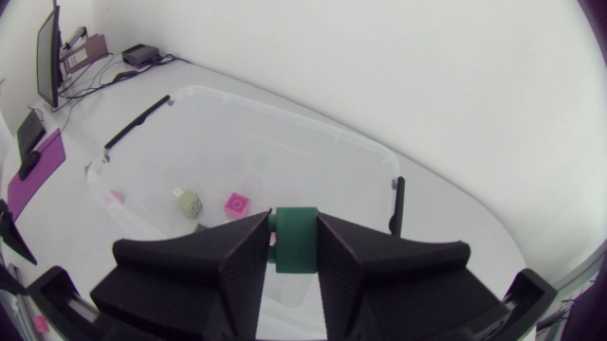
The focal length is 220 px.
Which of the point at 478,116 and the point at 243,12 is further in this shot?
the point at 243,12

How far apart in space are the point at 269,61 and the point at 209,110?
34.1 cm

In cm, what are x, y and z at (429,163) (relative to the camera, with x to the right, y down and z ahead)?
(33.5, 1.0, 46.4)

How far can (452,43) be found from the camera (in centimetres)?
28.2

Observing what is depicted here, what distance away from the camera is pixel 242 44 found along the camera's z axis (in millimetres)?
542

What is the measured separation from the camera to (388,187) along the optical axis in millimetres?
194

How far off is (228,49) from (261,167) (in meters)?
0.482

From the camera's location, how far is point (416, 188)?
0.417m

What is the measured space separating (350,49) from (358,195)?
1.067 feet

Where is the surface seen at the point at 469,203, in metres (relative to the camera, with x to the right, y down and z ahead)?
(0.439, 0.110, 0.402)

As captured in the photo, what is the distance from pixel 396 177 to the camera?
0.626ft

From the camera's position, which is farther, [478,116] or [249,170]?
[478,116]

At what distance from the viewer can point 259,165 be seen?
28.9 cm

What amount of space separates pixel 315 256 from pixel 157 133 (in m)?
0.238

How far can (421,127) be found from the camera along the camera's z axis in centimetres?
42.7

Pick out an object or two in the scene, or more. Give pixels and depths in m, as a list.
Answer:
- green brick (296,241): 0.091 m

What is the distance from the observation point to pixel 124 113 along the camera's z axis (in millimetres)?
472

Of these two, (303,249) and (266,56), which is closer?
(303,249)
